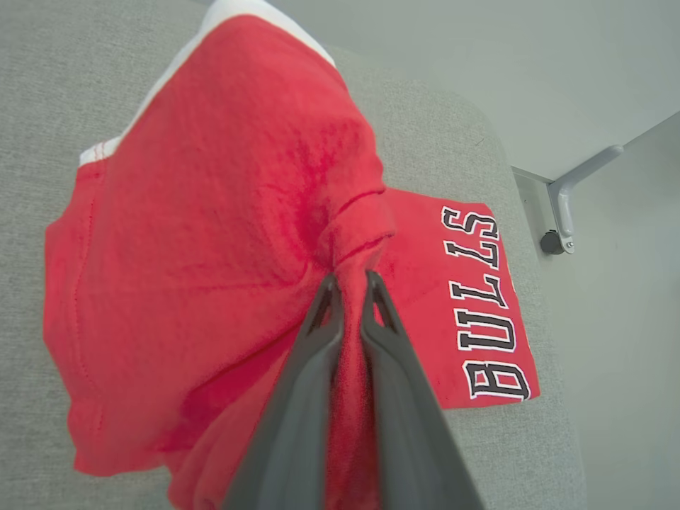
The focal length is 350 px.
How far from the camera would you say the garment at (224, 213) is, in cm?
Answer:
It's roughly 12.0 cm from the lens.
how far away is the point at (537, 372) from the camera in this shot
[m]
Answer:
Estimated at 0.293 m.
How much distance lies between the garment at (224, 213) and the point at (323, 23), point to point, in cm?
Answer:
Around 58.9 cm, point to point.
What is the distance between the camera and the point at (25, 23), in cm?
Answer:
I'd estimate 22.5 cm.
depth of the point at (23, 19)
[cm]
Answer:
Maybe 22.6 cm.
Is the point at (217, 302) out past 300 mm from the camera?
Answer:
no
